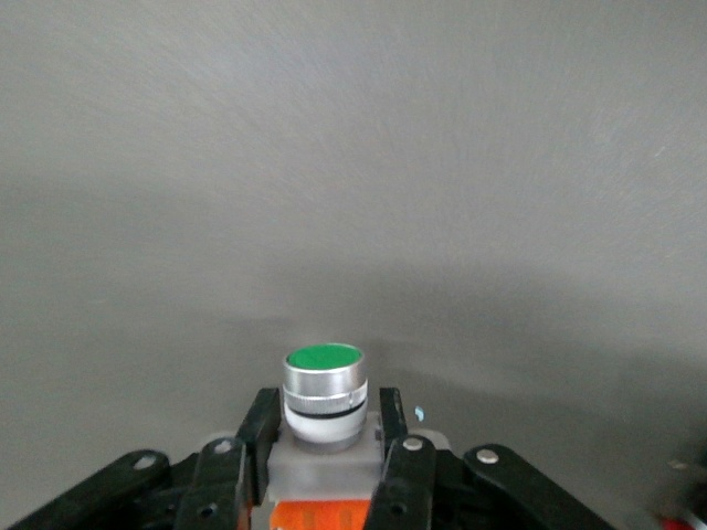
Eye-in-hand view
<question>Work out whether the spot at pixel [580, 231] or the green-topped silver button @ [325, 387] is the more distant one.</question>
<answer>the spot at pixel [580, 231]</answer>
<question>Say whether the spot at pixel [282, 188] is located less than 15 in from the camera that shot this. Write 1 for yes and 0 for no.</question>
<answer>1</answer>
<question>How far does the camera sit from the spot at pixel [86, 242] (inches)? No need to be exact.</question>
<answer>about 8 in</answer>
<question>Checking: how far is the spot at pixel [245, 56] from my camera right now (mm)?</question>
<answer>about 182 mm</answer>
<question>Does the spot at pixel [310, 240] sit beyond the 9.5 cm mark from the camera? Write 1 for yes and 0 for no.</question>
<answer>1</answer>
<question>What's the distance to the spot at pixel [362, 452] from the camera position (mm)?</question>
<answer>about 137 mm</answer>
